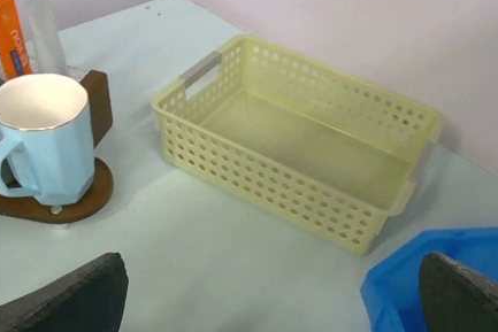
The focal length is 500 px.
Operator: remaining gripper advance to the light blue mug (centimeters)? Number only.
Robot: 28.7
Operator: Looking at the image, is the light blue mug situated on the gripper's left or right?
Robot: left
